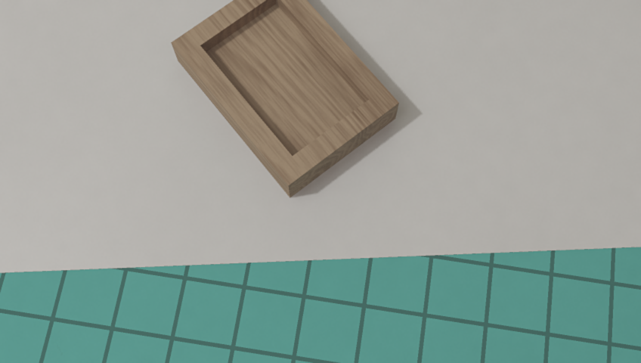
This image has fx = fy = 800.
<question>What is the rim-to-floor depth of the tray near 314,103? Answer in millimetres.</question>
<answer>8 mm</answer>
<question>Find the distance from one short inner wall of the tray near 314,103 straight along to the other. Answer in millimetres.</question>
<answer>63 mm</answer>
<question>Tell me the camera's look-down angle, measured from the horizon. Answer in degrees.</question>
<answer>72 degrees</answer>
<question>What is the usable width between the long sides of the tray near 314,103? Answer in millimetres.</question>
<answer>40 mm</answer>
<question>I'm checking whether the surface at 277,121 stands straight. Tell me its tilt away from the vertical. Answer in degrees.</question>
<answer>90 degrees</answer>
